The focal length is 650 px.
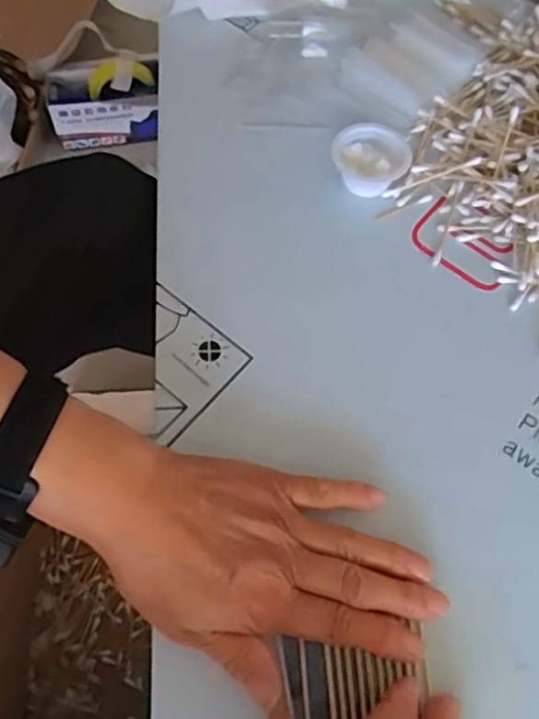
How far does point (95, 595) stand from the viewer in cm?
76.5

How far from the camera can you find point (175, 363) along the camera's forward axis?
404 mm

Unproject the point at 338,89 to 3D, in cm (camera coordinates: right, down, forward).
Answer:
(5.3, -20.7, 47.8)

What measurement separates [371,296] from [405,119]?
0.140 metres

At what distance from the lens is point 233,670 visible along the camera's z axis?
0.326m

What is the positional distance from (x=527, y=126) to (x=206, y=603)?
0.393 m

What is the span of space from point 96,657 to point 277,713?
486 millimetres

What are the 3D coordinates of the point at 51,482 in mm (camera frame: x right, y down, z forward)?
(-95, 53, 296)

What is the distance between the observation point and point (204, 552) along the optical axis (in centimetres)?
32.1

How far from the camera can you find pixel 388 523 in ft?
1.180

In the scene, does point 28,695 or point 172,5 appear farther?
point 28,695

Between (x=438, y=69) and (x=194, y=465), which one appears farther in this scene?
(x=438, y=69)

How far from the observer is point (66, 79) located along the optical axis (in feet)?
3.201

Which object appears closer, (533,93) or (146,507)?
(146,507)

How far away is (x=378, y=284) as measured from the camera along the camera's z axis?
1.462ft

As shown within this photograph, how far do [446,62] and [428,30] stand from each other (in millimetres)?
35

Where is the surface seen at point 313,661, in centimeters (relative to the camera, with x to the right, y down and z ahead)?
(2.2, 14.8, 34.3)

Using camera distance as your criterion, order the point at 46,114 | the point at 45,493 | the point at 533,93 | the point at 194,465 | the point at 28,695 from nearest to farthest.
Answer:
the point at 45,493
the point at 194,465
the point at 533,93
the point at 28,695
the point at 46,114

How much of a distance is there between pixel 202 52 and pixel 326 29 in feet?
0.346

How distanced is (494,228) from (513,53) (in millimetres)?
164

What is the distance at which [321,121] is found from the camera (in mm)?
475

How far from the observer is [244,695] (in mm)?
326

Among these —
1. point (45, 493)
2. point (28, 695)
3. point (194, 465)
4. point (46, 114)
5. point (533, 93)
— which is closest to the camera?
point (45, 493)
